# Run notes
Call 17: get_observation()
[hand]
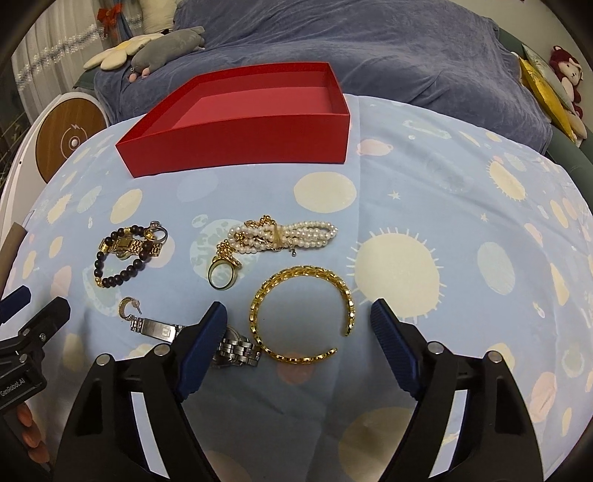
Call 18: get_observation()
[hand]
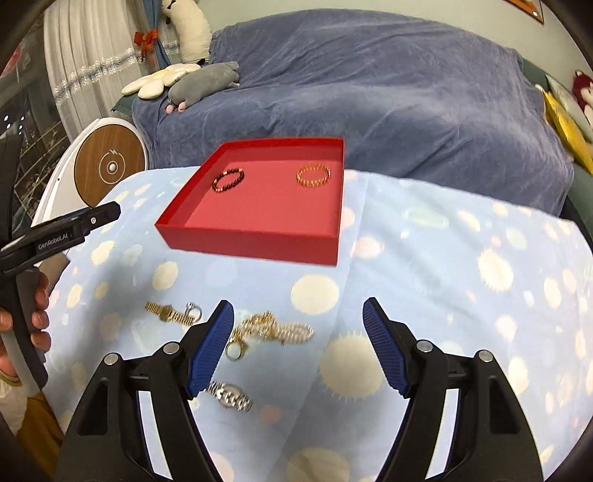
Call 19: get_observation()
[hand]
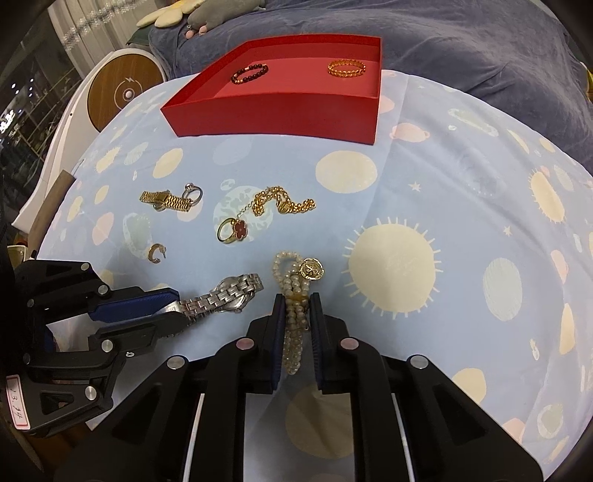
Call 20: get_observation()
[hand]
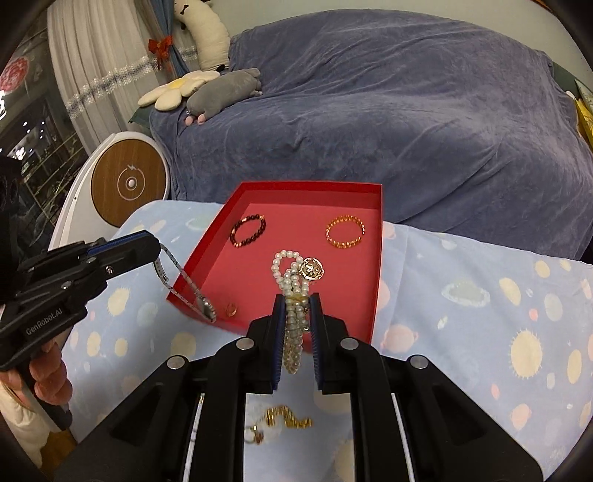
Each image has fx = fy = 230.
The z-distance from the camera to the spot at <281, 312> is 10.1 cm.
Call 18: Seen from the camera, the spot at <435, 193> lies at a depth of 31.6 cm.
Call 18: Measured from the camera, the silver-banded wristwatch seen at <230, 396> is 16.4 cm away.
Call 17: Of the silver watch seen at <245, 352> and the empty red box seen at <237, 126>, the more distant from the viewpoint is the empty red box.
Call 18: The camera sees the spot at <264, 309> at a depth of 22.7 cm.
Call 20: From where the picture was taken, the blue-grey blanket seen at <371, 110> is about 64.4 cm away.
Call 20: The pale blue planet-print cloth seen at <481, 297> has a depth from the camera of 20.8 cm.
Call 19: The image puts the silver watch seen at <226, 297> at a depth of 13.4 cm.
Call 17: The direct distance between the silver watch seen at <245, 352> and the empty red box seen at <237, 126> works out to 16.5 cm.
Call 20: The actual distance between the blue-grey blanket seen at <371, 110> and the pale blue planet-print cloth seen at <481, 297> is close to 66.6 cm.
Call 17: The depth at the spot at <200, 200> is 17.9 cm.
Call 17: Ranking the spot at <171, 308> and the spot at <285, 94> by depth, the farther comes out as the spot at <285, 94>.
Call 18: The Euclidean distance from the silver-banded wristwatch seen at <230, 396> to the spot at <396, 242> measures 24.6 cm.
